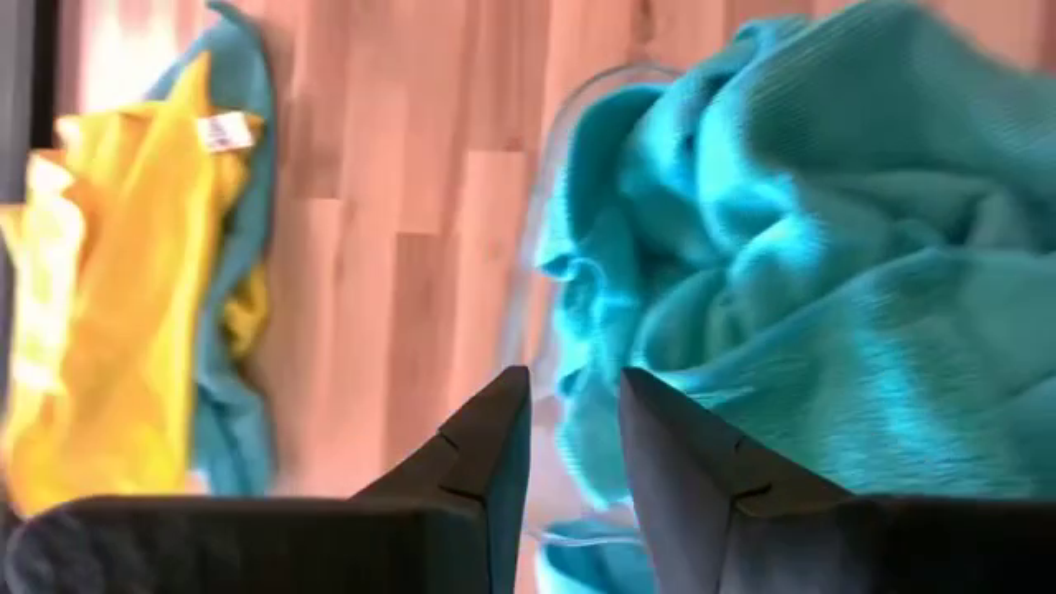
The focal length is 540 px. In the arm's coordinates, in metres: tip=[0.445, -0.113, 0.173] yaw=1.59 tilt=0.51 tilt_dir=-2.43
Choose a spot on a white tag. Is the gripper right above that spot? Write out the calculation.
White tag: pixel (225, 134)
Spot straight below the gripper: (668, 349)
Gap right in the picture ≈ -0.258 m
Gap up in the picture ≈ 0.129 m
Picture right, in the arm's axes = (cos(yaw), sin(yaw)) = (cos(1.59), sin(1.59)) = (-0.019, 1.000)
Picture up, in the arm's axes = (-sin(yaw), cos(yaw)) = (-1.000, -0.019)
Move = gap right × picture right + gap up × picture up = -0.258 × (-0.019, 1.000) + 0.129 × (-1.000, -0.019) = (-0.124, -0.260) m
Target = tip + move = (0.445, -0.113) + (-0.124, -0.260) = (0.321, -0.373) m
Distance to move = √((-0.124)² + (-0.260)²) = 0.288 m
Lined up (within 0.02 m)? 0.288 ≥ 0.02, so no
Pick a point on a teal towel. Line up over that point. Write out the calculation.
Teal towel: pixel (797, 246)
Spot straight below the gripper: (668, 349)
Gap right in the picture ≈ 0.049 m
Gap up in the picture ≈ 0.036 m
Picture right, in the arm's axes = (cos(yaw), sin(yaw)) = (cos(1.59), sin(1.59)) = (-0.019, 1.000)
Picture up, in the arm's axes = (-sin(yaw), cos(yaw)) = (-1.000, -0.019)
Move = gap right × picture right + gap up × picture up = 0.049 × (-0.019, 1.000) + 0.036 × (-1.000, -0.019) = (-0.037, 0.048) m
Target = tip + move = (0.445, -0.113) + (-0.037, 0.048) = (0.408, -0.065) m
Distance to move = √((-0.037)² + 0.048²) = 0.061 m
Lined up already (within 0.02 m)? 0.061 ≥ 0.02, so no
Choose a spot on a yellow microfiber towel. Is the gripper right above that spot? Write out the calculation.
Yellow microfiber towel: pixel (111, 231)
Spot straight below the gripper: (668, 349)
Gap right in the picture ≈ -0.329 m
Gap up in the picture ≈ 0.070 m
Picture right, in the arm's axes = (cos(yaw), sin(yaw)) = (cos(1.59), sin(1.59)) = (-0.019, 1.000)
Picture up, in the arm's axes = (-sin(yaw), cos(yaw)) = (-1.000, -0.019)
Move = gap right × picture right + gap up × picture up = -0.329 × (-0.019, 1.000) + 0.070 × (-1.000, -0.019) = (-0.064, -0.330) m
Target = tip + move = (0.445, -0.113) + (-0.064, -0.330) = (0.381, -0.443) m
Distance to move = √((-0.064)² + (-0.330)²) = 0.336 m
Lined up (within 0.02 m)? 0.336 ≥ 0.02, so no
